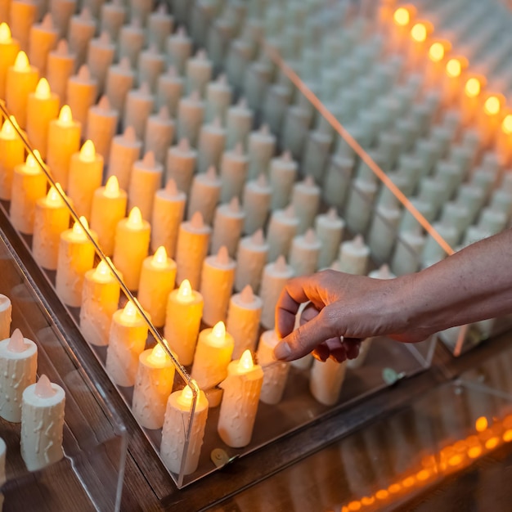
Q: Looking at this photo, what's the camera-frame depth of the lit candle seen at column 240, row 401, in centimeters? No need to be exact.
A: 121 cm
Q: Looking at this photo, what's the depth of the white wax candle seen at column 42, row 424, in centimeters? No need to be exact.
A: 109 cm
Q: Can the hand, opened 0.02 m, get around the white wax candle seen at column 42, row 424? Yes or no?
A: No
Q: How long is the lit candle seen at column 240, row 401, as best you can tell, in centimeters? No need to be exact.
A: 10 cm
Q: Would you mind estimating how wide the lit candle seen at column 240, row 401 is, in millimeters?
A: 35 mm
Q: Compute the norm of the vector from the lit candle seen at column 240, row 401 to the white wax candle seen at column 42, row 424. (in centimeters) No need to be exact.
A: 22 cm
